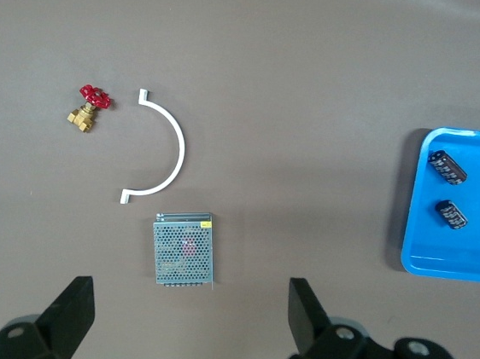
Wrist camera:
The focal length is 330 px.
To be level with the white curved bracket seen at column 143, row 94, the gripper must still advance 16 inches.
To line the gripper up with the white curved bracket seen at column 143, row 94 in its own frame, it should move 4 inches left and 6 inches up.
